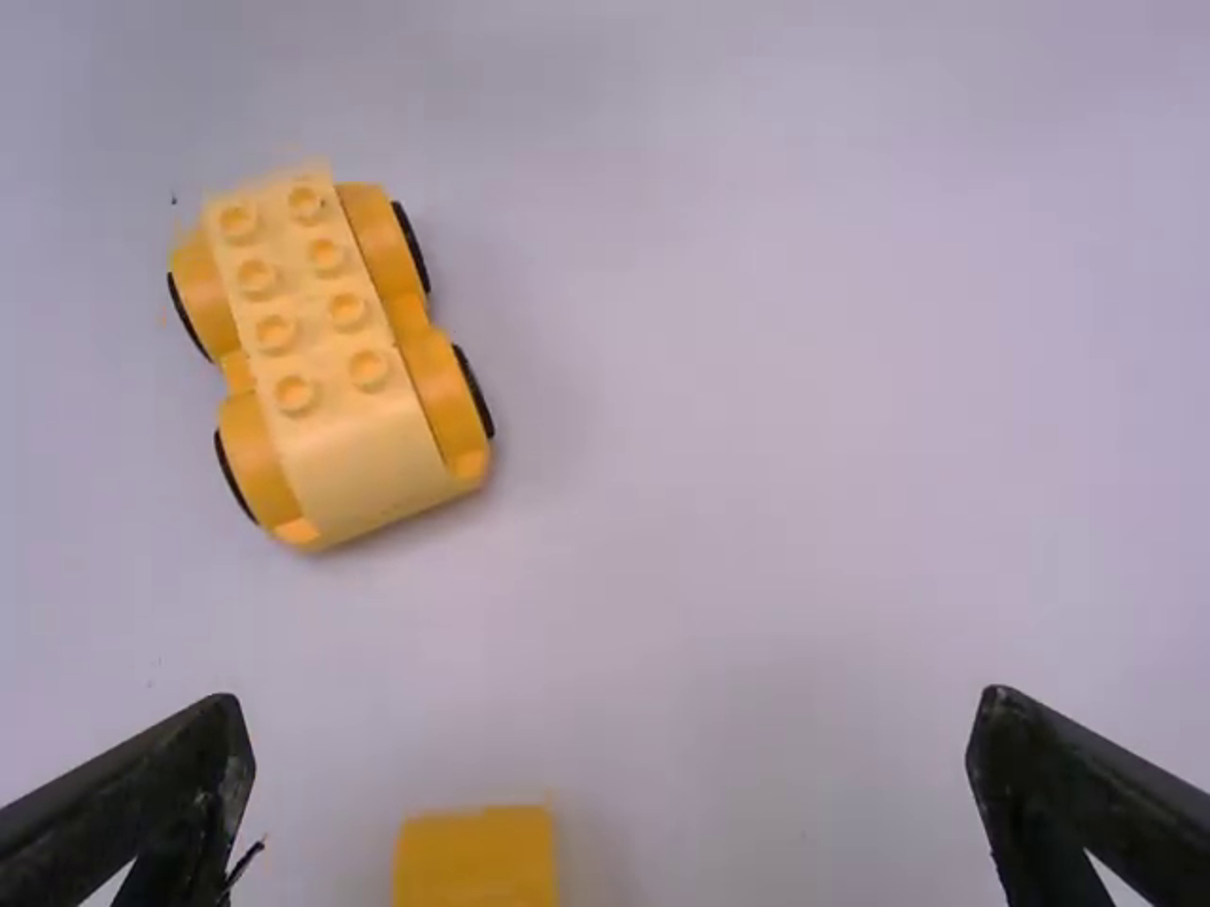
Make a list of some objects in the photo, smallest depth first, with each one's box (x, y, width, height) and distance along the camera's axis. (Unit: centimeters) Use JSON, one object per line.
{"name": "yellow block", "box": [393, 807, 165, 100], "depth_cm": 14.5}
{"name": "yellow block", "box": [170, 164, 320, 386], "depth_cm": 15.7}

